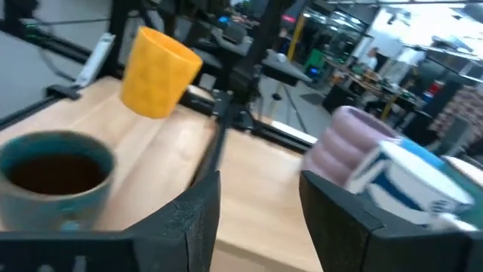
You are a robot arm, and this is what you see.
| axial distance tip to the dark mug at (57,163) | 152 millimeters |
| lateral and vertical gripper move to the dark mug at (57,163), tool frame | left: 217 millimeters and down: 69 millimeters |
